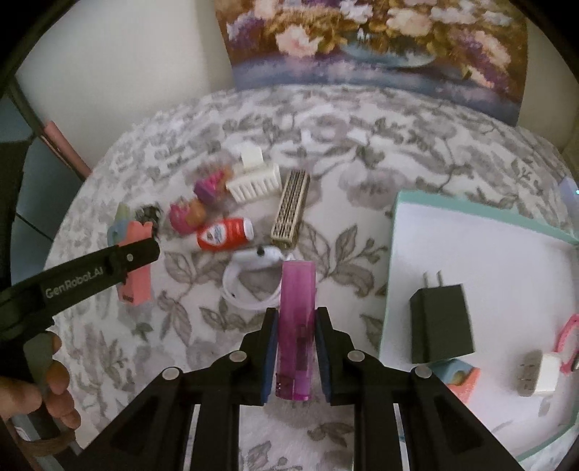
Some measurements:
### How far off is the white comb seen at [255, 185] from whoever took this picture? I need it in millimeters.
It's about 207 millimeters away.

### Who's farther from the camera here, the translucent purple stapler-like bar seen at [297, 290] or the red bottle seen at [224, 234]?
The red bottle, it's more distant.

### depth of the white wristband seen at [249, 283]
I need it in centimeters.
Estimated at 18.8 centimeters.

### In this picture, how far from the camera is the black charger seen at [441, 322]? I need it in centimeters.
That's 11.6 centimeters.

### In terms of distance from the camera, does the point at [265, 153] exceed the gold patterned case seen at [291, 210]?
yes

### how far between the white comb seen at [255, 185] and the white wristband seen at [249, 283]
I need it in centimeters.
Estimated: 9.4 centimeters.

